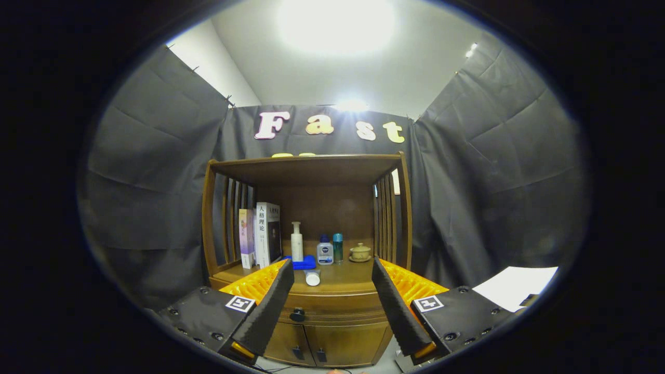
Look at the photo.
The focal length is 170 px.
Say the depth of the slim teal bottle at 337,246. (Unit: centimetres) Round it. Number only.
60
depth from camera for the lidded ceramic cup at 359,253
(Unit: centimetres) Round it. Number only.
59
Can you tell how far the tall white pump bottle at 296,241 is from the camera? (Unit: centimetres) Round it. Number only.
60
At what distance from the camera does the countertop at 345,278 appear? (Unit: centimetres) Round it. Number only.
44
Compute the depth of point 225,251 in camera coordinates. (Unit: centimetres) Round it. Number only.
44
Depth estimate for the small white container at 313,278, please. (Unit: centimetres) Round it. Number only.
38
Could you estimate how far the wooden cabinet at 332,306 is from the camera? (Unit: centimetres) Round it. Number only.
32
Who's farther from the camera here, point 430,265 or the dark round knob at 296,315?
point 430,265
